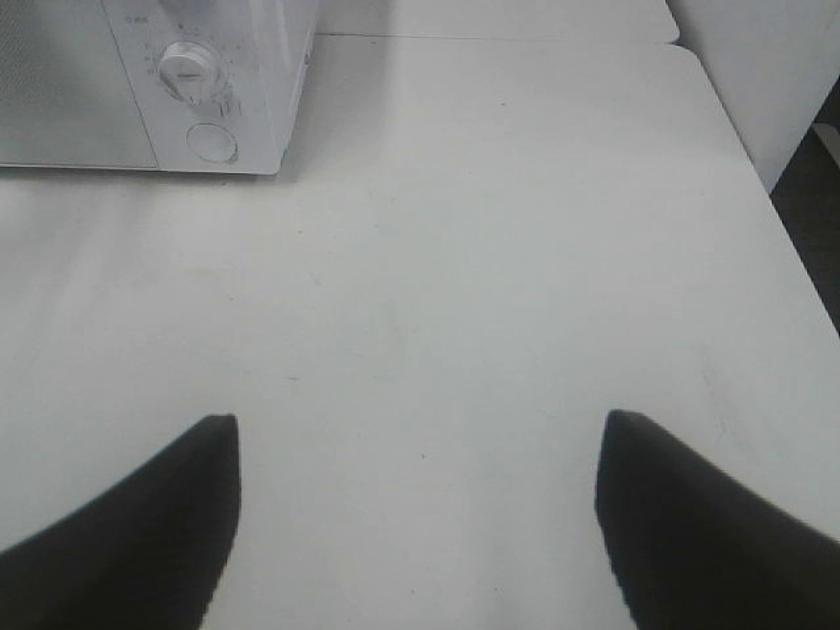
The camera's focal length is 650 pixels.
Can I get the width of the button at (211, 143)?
roughly 1.4 in
